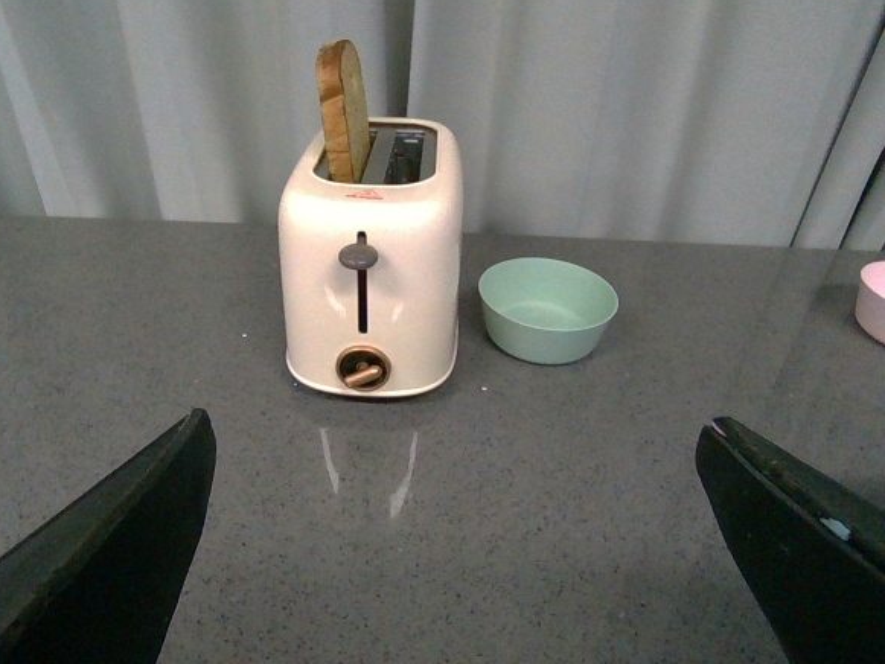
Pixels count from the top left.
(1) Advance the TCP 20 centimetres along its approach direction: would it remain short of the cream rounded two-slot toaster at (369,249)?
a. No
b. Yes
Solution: b
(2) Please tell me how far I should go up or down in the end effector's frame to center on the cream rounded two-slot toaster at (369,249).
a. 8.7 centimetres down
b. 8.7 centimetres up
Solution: a
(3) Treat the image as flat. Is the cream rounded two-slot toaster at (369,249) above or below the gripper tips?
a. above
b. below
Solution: a
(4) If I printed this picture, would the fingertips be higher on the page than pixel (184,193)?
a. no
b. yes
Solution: a
